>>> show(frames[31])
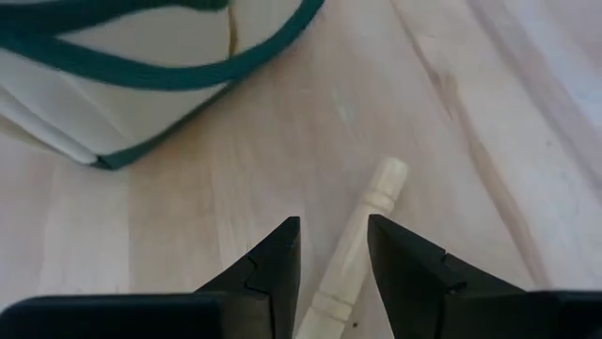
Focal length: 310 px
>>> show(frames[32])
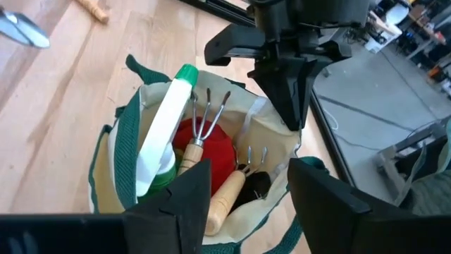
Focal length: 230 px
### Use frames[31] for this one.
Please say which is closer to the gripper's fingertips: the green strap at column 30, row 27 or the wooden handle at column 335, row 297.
The wooden handle.

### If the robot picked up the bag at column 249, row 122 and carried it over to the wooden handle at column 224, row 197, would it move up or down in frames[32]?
Down.

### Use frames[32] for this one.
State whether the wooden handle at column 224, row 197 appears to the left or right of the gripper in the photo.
Left.

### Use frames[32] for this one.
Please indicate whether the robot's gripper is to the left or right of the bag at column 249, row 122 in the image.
Left.

